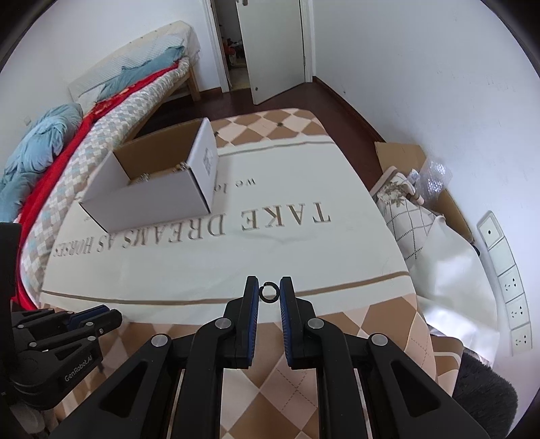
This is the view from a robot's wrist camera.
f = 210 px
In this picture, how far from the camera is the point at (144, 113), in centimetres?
73.7 centimetres
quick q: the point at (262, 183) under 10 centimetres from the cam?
no
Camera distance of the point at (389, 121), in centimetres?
81.2 centimetres
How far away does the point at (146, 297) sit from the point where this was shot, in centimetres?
18.7 centimetres
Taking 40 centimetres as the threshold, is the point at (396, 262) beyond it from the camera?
no
